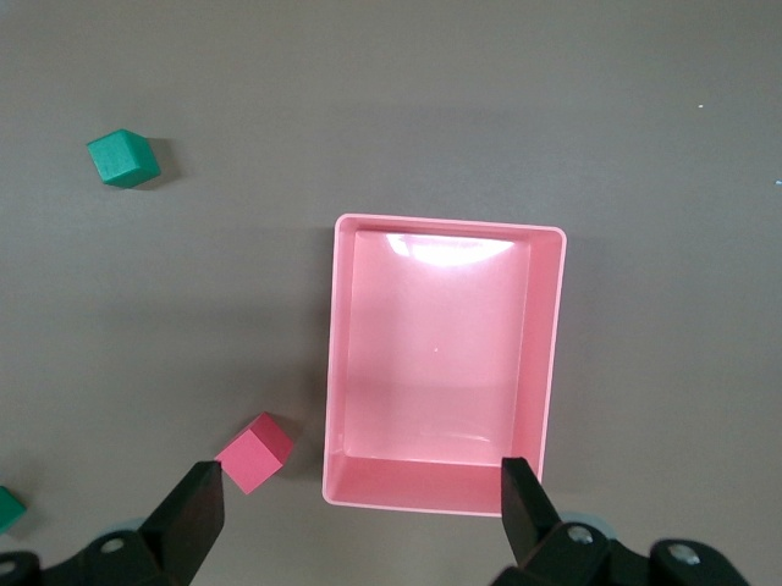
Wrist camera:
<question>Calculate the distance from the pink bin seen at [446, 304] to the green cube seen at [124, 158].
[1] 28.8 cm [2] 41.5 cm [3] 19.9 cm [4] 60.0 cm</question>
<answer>[2]</answer>
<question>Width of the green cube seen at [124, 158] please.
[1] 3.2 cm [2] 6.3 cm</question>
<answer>[2]</answer>
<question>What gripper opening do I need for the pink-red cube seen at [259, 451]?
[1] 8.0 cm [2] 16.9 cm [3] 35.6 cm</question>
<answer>[1]</answer>
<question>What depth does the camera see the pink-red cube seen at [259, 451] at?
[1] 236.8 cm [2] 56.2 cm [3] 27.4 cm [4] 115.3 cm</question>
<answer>[2]</answer>
